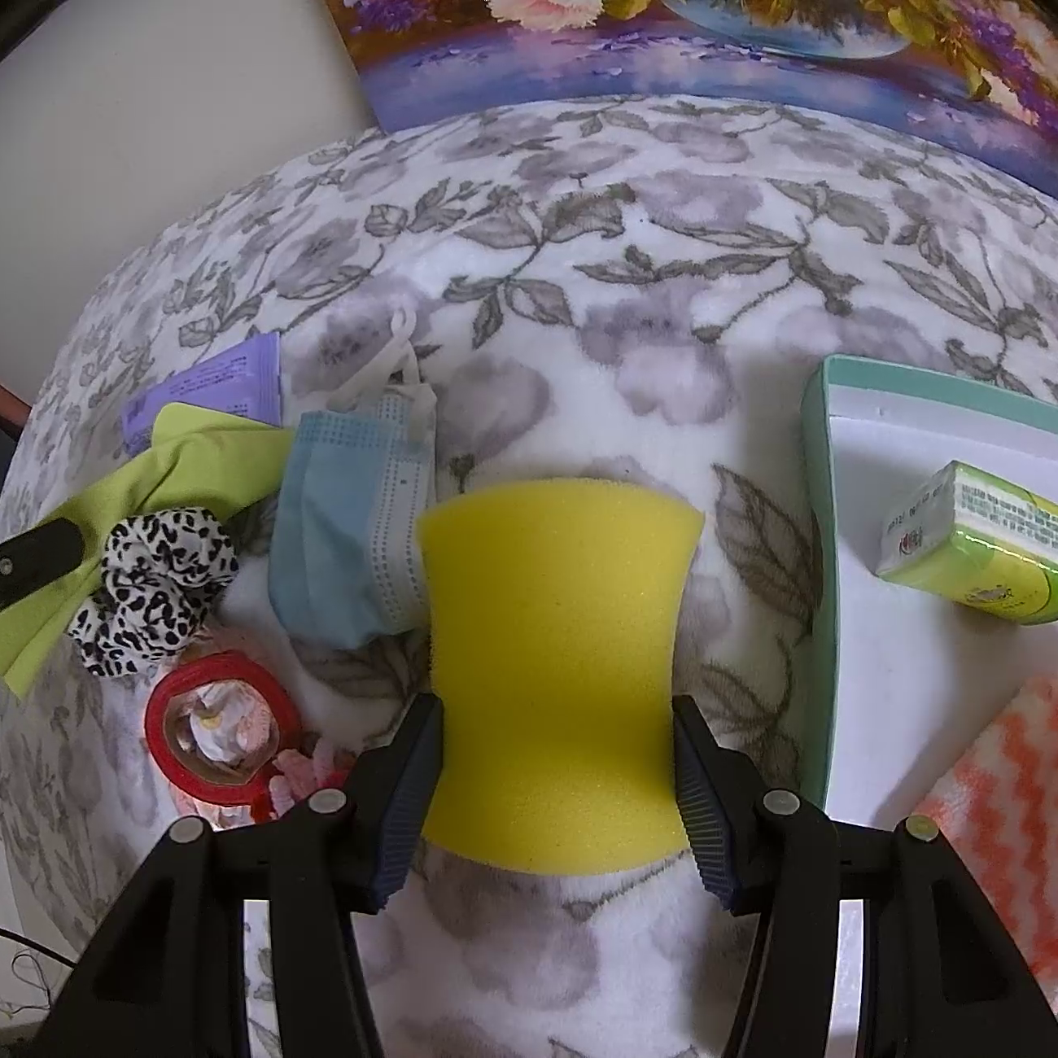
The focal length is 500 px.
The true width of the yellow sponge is 0.059 metres.
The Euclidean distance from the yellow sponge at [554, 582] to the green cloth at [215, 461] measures 0.138 metres.
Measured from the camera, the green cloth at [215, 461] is 0.153 metres away.
